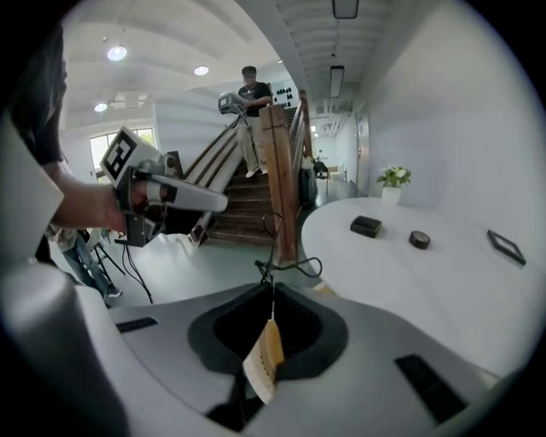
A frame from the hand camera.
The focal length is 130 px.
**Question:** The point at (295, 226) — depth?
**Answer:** ~1.146 metres

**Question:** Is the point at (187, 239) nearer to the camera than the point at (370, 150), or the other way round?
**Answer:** The point at (187, 239)

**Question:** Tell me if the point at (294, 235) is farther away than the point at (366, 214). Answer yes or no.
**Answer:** Yes

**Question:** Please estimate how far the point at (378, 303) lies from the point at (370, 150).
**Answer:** ~3.025 metres

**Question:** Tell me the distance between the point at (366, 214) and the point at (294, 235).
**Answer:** ~0.798 metres

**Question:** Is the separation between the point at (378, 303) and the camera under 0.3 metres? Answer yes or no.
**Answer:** Yes

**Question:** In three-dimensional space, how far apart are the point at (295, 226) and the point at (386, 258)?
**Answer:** ~0.956 metres

